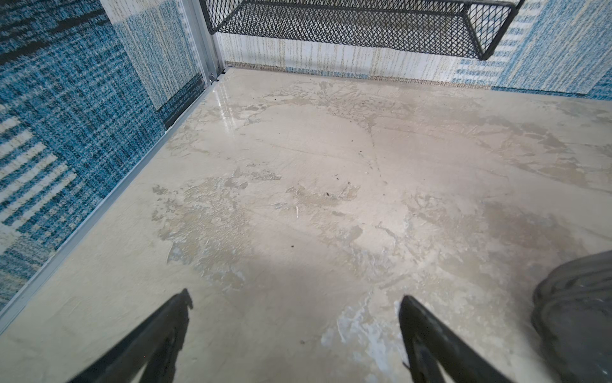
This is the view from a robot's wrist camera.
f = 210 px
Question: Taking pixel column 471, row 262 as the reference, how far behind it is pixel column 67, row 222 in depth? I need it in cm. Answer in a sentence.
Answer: Pixel column 67, row 222 is 7.3 cm farther back.

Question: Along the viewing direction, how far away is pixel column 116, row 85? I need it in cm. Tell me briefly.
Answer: 27.6 cm from the camera.

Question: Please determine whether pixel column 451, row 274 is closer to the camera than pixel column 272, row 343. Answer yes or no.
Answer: No

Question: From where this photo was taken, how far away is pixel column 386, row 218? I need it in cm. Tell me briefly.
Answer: About 19.9 cm from the camera.

